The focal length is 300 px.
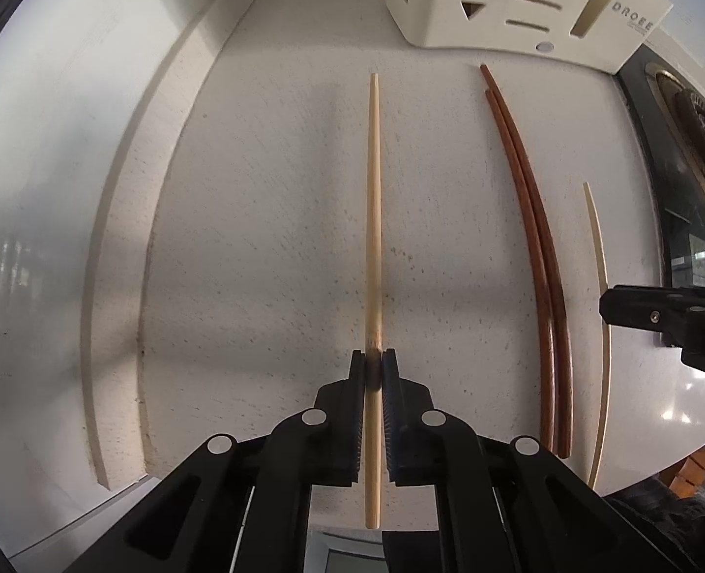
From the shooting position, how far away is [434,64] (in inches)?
6.19

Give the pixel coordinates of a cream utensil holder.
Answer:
[505,7]

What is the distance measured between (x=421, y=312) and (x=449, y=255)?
32mm

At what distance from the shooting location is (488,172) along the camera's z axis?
14.9 centimetres

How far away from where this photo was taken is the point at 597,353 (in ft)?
0.443

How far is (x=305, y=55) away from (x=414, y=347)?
20.0 centimetres

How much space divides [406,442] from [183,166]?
189mm

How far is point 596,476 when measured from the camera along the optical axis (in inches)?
4.54

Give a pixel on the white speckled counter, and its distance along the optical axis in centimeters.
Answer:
(268, 233), 15.2 centimeters

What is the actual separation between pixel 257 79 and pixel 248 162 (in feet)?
0.223

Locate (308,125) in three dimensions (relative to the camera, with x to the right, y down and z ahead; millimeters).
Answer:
(-27, -93, 157)

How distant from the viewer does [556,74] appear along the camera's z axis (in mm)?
154

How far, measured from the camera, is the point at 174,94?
13.8 cm

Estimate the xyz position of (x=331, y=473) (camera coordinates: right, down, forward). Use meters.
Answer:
(-0.006, 0.046, 0.065)

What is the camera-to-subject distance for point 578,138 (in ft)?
0.488

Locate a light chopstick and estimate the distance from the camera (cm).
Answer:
(373, 219), 14.2 cm

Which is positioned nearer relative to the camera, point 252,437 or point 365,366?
point 365,366

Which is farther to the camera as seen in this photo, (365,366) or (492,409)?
(492,409)

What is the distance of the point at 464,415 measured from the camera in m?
0.137

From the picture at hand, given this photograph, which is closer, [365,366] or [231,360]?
[365,366]
